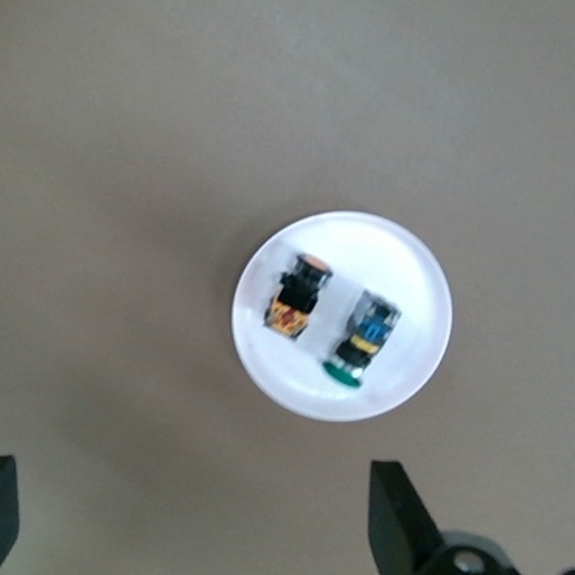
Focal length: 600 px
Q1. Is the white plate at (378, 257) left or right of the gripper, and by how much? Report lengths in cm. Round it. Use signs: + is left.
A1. -13

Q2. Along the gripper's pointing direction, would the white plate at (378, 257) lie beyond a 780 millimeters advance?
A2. no

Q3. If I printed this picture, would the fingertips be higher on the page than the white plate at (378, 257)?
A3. no

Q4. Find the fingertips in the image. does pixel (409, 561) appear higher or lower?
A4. lower

